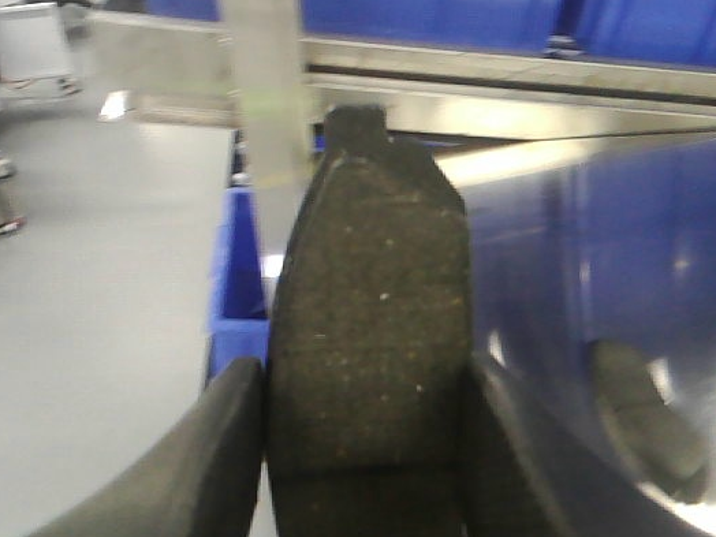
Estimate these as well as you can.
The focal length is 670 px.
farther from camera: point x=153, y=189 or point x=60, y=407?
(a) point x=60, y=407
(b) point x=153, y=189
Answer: b
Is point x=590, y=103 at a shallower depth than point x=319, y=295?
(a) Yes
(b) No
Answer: b
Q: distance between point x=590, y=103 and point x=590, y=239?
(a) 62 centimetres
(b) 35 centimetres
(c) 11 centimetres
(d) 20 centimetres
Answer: d
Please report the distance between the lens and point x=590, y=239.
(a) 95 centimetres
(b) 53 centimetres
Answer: b
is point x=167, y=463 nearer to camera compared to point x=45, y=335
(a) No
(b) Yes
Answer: b
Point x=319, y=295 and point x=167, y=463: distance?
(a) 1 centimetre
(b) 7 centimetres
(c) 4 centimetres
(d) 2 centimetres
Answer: c
